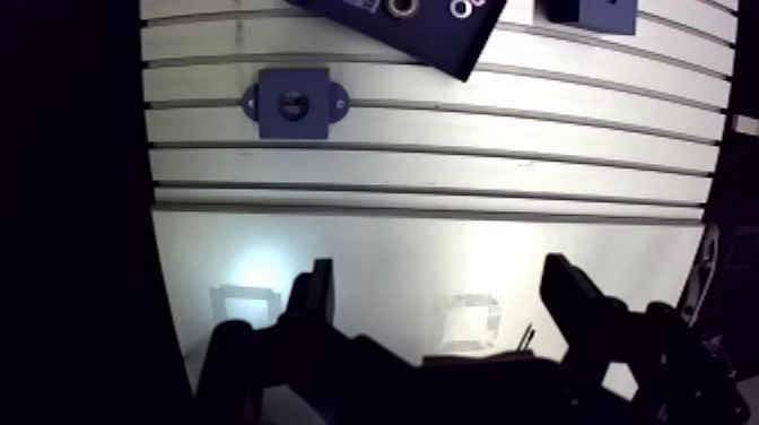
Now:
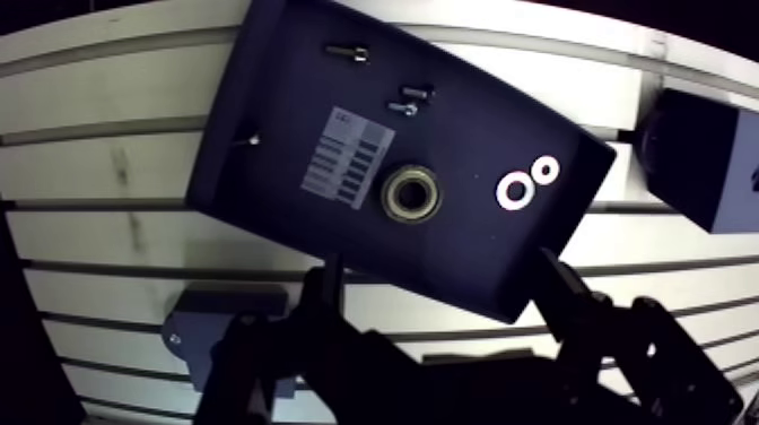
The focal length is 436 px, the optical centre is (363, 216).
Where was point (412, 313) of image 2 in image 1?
[405, 85]
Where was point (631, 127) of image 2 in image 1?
out of view
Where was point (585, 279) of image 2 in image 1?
[516, 75]
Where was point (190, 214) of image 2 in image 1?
[279, 19]
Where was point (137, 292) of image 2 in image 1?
[230, 73]
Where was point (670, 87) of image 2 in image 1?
out of view
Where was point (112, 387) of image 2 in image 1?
[187, 164]
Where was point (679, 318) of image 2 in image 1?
[600, 127]
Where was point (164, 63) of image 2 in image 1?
out of view
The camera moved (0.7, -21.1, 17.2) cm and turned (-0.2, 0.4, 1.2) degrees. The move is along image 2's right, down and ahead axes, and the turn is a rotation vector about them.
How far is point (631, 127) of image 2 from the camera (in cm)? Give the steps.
Same point in image 1: out of view, so can't triangulate
Estimated depth ≈ 23.7 cm
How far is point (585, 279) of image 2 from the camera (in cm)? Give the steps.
Same point in image 1: (516, 75)
Lens distortion: too large to triangulate
Estimated depth ≈ 28.3 cm
